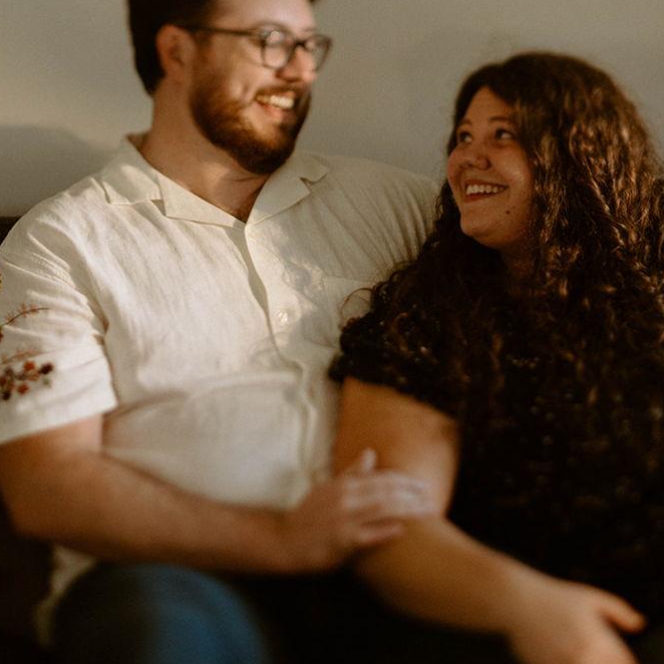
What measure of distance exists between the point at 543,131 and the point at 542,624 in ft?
1.64

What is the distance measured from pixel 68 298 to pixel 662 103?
0.73 metres

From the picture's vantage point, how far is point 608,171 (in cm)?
123

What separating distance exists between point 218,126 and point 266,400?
1.00 feet

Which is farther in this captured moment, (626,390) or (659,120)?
(659,120)

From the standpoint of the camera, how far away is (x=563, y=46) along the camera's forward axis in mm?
1347

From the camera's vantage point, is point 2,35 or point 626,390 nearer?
point 626,390

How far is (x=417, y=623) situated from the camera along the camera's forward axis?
44.8 inches

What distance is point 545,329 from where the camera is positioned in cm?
120

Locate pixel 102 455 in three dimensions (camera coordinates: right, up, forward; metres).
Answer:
(-0.23, -0.12, 1.21)

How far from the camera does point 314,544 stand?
1152mm

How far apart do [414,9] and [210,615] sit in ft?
2.33

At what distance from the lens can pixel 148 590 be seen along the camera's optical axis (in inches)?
44.7

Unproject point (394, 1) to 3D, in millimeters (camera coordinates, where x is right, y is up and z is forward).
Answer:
(73, 385, 1339)

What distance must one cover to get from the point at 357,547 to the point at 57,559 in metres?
0.31

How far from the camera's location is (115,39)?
1.36m

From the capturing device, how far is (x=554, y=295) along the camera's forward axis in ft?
3.97

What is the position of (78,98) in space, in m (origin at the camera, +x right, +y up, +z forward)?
(-0.30, 0.28, 1.40)

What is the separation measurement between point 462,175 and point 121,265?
378 millimetres

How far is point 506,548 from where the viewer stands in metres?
1.17
